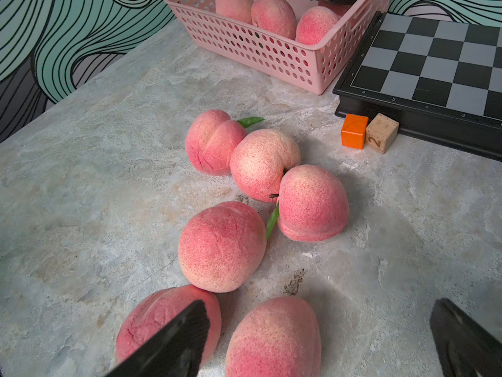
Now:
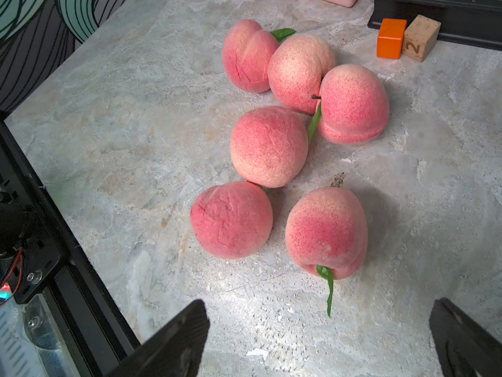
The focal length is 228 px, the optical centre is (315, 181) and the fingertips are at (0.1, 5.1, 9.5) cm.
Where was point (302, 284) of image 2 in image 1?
out of view
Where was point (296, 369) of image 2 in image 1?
out of view
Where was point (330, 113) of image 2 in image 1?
[286, 217]
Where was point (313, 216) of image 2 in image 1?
[252, 349]
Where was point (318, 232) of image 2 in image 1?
[255, 372]
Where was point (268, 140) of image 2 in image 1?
[216, 249]
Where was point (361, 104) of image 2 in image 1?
[316, 211]
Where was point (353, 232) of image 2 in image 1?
[296, 368]
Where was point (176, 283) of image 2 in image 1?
out of view
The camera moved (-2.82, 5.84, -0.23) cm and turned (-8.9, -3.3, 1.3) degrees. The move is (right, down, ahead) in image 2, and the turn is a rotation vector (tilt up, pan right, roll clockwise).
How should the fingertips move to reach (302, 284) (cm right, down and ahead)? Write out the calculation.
In image 1: out of view, so can't triangulate
Depth by eye ≈ 23.2 cm
Right of the camera ≈ -1.3 cm
Down from the camera ≈ 9.7 cm
From the fingertips = (right, down, depth) - fingertips = (-1.3, 9.7, 23.2) - (0.1, 5.1, 9.5) = (-1.4, 4.6, 13.7) cm
Between the fingers? no
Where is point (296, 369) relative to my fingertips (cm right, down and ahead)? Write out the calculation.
In image 1: out of view, so can't triangulate
Depth by eye ≈ 21.2 cm
Right of the camera ≈ -1.8 cm
Down from the camera ≈ 16.3 cm
From the fingertips = (right, down, depth) - fingertips = (-1.8, 16.3, 21.2) - (0.1, 5.1, 9.5) = (-1.9, 11.2, 11.7) cm
Between the fingers? no
